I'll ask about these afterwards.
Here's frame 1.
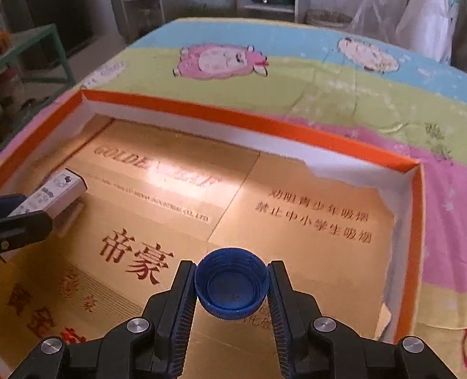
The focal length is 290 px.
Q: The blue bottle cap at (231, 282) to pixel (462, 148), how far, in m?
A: about 0.257 m
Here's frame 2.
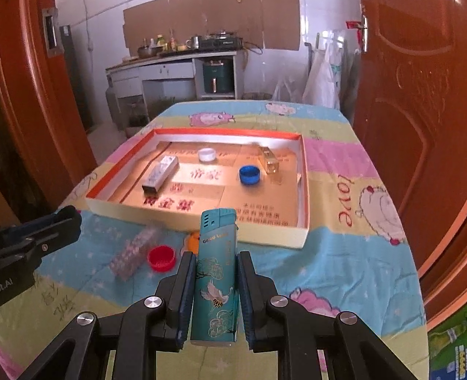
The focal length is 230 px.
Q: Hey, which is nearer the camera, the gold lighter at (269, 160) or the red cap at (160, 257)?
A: the red cap
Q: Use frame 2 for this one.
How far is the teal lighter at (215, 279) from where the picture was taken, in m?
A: about 0.107 m
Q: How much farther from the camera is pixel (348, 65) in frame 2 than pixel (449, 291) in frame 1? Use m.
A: 1.203 m
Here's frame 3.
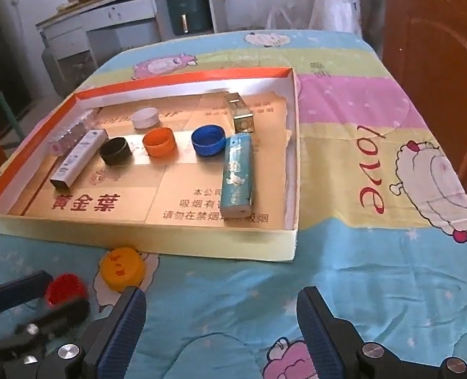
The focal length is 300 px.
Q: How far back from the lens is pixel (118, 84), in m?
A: about 0.354 m
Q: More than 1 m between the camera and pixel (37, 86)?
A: yes
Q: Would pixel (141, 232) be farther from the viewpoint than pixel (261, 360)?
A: yes
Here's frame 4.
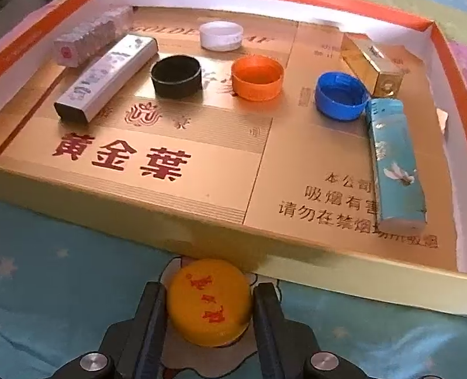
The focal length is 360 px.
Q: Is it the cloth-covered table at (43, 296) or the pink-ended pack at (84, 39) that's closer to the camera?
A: the cloth-covered table
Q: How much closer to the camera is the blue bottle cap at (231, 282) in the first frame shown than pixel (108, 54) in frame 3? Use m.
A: 1.682 m
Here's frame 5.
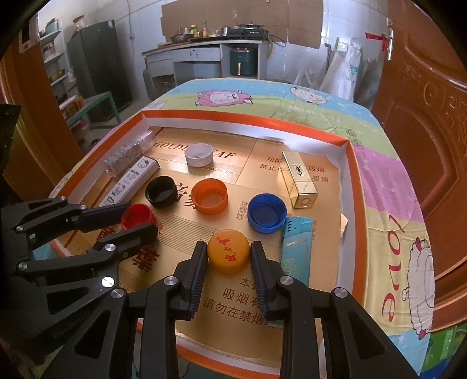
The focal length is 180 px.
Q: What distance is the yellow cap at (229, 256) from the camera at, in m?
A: about 0.113 m
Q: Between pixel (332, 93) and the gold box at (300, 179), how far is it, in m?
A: about 1.270 m
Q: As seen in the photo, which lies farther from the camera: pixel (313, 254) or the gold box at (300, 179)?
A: the gold box at (300, 179)
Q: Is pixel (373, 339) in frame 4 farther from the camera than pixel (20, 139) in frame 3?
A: no
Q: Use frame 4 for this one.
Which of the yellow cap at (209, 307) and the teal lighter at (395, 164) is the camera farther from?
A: the teal lighter
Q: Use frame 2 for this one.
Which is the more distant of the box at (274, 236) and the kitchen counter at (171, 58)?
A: the kitchen counter
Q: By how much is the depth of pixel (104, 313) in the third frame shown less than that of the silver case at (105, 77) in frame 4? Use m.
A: 0.032 m
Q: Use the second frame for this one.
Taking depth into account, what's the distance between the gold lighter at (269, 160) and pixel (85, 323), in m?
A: about 0.312 m
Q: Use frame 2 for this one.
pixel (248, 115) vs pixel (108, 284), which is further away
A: pixel (248, 115)
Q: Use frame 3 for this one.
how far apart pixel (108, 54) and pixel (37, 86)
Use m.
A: about 1.170 m
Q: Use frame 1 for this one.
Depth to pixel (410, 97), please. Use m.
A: about 0.270 m
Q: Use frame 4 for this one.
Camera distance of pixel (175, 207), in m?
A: about 0.158 m
